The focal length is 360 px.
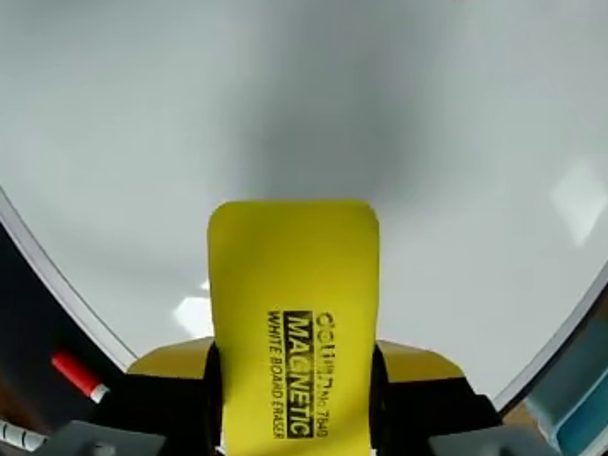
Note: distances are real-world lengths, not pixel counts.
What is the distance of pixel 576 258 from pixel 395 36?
21.6 cm

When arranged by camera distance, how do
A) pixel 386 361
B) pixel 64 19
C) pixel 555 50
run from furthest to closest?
1. pixel 555 50
2. pixel 64 19
3. pixel 386 361

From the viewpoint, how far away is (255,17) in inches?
7.18

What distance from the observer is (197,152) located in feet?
0.63

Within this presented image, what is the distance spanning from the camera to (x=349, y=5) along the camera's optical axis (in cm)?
18.5

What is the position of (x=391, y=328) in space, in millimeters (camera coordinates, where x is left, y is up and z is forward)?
(-55, -64, 216)

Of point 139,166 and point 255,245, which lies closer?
point 255,245

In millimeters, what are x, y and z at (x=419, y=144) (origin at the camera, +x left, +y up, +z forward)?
(-68, 48, 200)

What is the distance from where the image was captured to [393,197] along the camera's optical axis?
0.667ft

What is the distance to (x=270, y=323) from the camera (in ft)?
0.31

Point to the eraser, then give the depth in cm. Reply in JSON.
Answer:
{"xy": [296, 337], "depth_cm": 9.5}

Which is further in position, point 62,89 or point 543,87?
point 543,87

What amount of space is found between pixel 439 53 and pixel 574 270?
0.644 ft

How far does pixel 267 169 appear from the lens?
0.20 metres

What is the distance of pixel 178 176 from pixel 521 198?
0.717 feet

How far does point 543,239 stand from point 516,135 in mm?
78

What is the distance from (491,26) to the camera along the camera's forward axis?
0.630 feet

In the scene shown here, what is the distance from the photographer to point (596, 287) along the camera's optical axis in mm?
231
